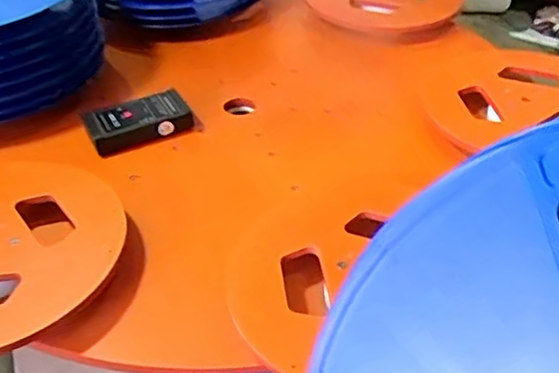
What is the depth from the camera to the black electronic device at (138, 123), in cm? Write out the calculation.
Edges: (89, 137), (188, 105)
Actual size across the line of sight: about 13.8 cm
Size in pixels = sqrt((188 - 89)^2 + (137 - 105)^2) = 104 px
Focal length: about 620 px
Distance from the camera = focal length * actual size / size in pixels = 620 * 13.8 / 104 = 82.3 cm
